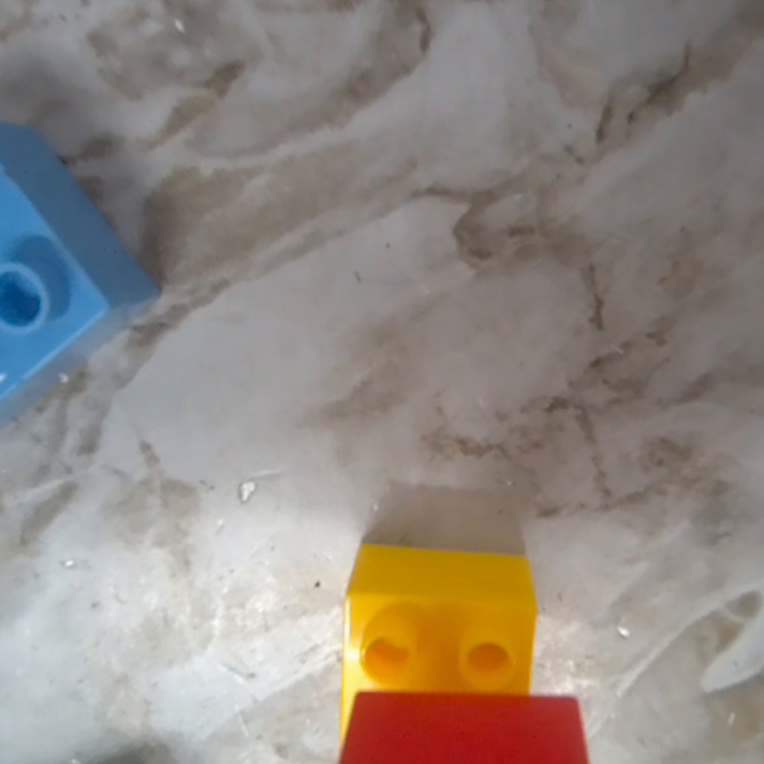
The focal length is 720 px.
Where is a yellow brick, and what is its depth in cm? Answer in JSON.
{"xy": [442, 612], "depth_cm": 11.8}
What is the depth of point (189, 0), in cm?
11.4
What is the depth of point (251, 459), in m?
0.132
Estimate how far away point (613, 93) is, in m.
0.118
